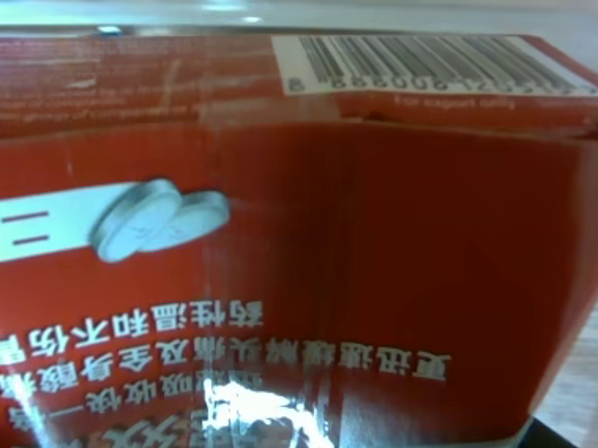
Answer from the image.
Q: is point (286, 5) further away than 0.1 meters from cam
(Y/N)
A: Y
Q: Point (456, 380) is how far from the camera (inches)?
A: I'd estimate 2.5 inches.
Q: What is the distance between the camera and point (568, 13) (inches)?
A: Around 5.5 inches.
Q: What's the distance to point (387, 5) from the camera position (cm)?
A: About 14.1 centimeters.
